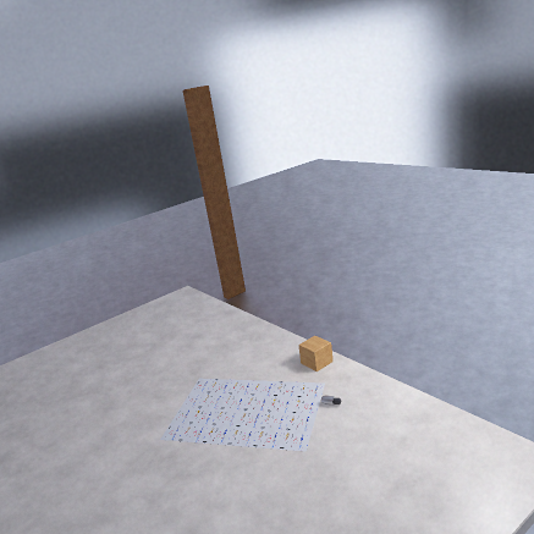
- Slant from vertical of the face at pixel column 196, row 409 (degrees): 90
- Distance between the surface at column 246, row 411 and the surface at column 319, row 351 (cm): 21
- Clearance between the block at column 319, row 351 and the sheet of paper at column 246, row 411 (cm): 4
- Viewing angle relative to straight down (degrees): 68
